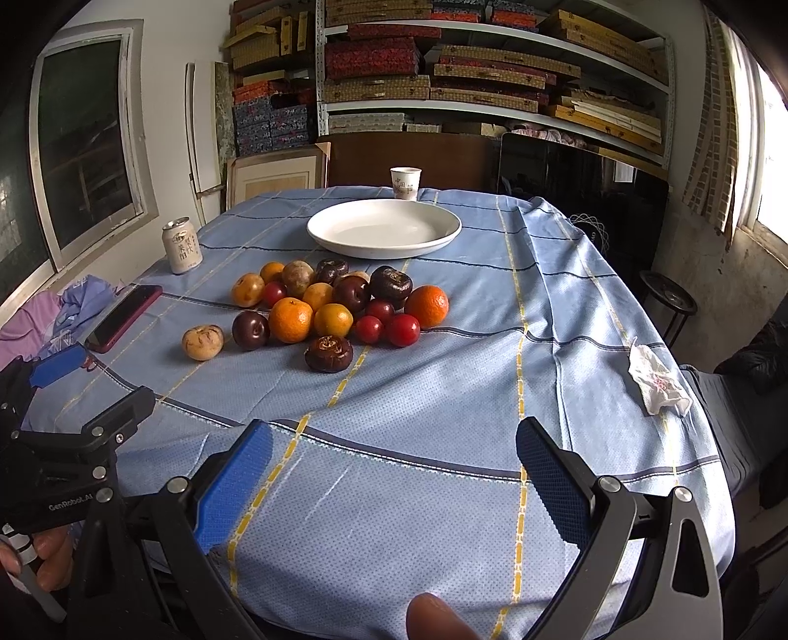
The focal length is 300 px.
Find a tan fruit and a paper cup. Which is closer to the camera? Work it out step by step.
Tan fruit: at (332, 318), depth: about 27.8 cm
Paper cup: at (403, 176), depth: about 62.0 cm
Comparison: 27.8 < 62.0
Answer: tan fruit
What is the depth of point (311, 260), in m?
0.43
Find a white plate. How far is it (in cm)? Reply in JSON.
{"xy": [373, 230], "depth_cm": 51.2}
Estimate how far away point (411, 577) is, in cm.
12.3
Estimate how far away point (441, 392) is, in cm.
23.8
